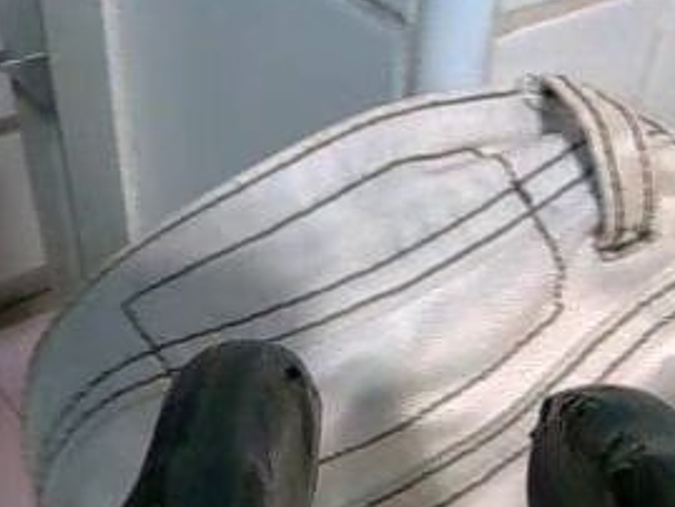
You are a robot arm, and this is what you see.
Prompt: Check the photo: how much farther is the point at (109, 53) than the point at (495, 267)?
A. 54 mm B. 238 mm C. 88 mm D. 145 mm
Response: D.

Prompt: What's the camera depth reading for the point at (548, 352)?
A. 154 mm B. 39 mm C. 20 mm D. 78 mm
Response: A.

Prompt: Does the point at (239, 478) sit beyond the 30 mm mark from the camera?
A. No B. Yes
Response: B.

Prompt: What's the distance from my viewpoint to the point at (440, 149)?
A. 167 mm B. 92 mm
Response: A.

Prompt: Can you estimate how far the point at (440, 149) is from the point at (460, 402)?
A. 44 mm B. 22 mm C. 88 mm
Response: A.

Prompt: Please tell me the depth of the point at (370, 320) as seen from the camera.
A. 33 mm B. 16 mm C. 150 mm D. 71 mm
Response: C.

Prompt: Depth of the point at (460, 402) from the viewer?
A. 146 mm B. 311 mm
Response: A.

